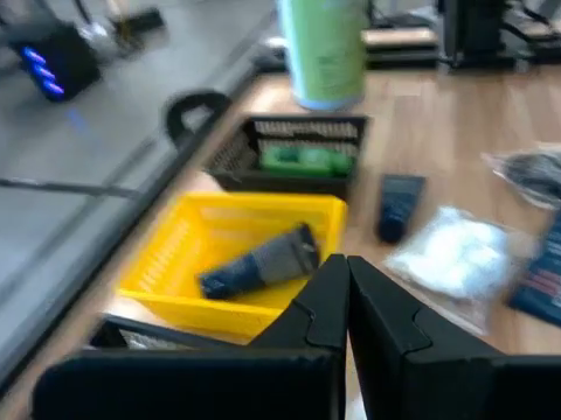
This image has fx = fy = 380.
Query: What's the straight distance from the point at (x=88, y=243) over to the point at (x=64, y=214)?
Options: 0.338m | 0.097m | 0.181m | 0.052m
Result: 0.338m
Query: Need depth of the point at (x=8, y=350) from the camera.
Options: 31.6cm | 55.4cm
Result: 31.6cm
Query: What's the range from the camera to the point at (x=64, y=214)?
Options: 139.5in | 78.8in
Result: 78.8in
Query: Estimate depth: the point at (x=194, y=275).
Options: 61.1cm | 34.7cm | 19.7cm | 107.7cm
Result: 34.7cm
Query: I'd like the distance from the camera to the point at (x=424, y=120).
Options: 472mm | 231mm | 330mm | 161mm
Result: 472mm
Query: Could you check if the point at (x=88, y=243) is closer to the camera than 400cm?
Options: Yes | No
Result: Yes
